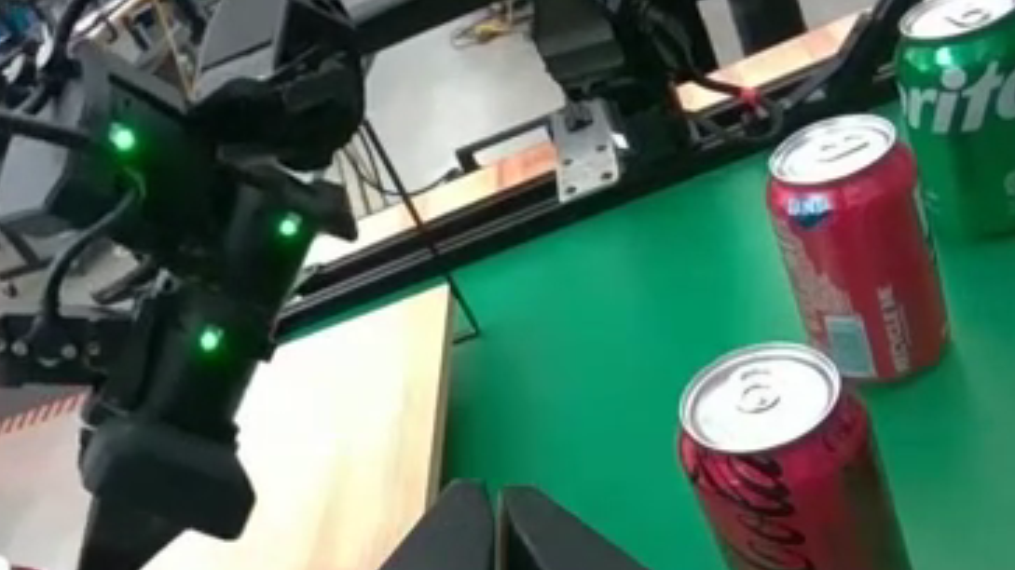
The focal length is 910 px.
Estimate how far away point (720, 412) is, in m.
0.32
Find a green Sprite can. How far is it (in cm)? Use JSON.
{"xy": [971, 65], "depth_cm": 44.0}
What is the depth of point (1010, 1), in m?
0.44
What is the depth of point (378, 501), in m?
0.50
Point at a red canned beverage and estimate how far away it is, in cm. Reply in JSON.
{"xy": [845, 216], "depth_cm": 39.6}
